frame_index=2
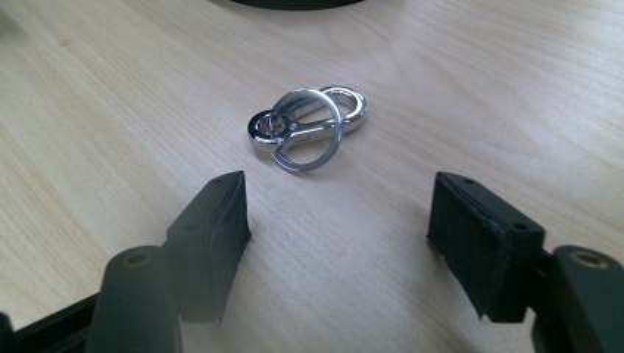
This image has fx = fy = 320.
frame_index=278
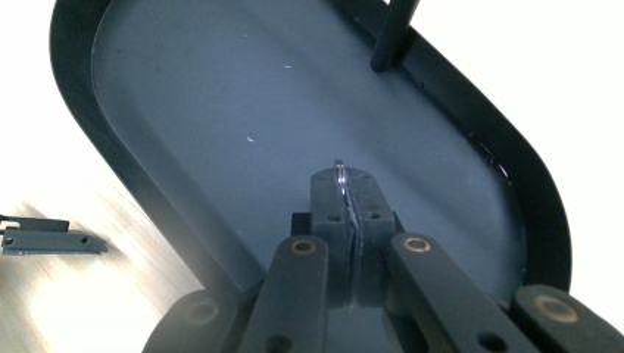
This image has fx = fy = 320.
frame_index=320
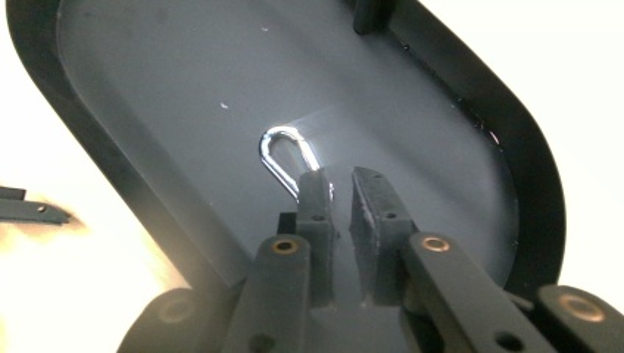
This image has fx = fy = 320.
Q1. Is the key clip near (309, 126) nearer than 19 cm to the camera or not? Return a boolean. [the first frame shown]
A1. true

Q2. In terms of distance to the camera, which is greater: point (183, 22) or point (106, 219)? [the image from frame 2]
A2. point (183, 22)

